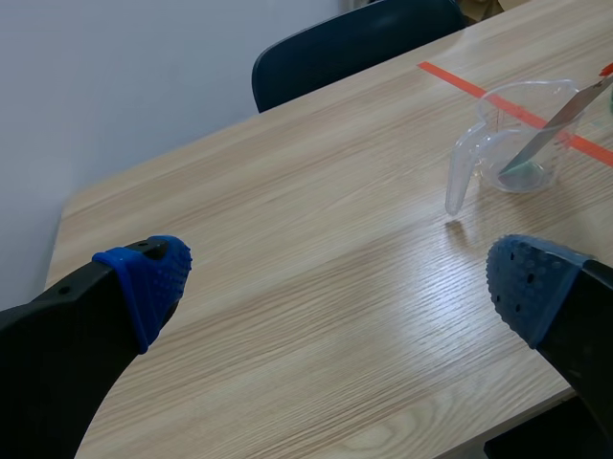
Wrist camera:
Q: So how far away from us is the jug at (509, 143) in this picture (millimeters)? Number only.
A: 351
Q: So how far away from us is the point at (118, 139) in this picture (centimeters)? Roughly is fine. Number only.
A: 73
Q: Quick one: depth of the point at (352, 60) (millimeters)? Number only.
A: 720
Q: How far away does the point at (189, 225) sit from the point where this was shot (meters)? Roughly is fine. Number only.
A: 0.51
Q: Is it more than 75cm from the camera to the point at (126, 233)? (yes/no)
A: No
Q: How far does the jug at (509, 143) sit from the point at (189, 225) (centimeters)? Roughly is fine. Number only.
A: 39
